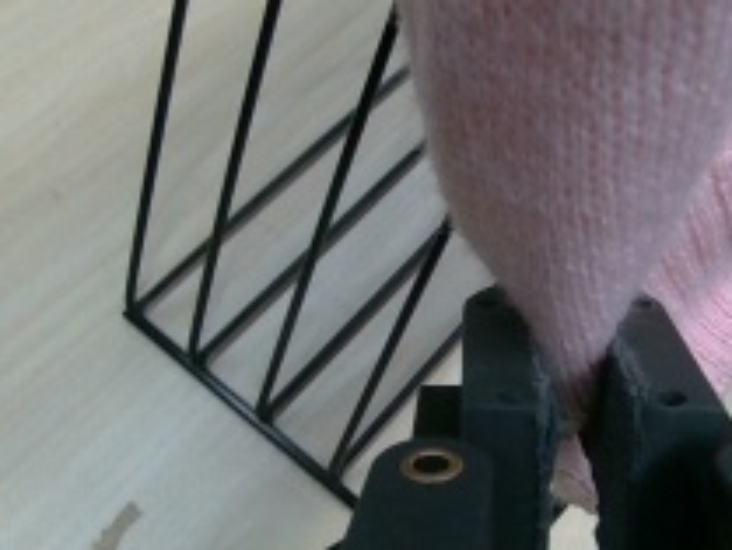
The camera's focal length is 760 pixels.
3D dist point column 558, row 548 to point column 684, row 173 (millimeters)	206
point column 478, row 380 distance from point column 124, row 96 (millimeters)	290
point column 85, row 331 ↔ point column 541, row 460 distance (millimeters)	240
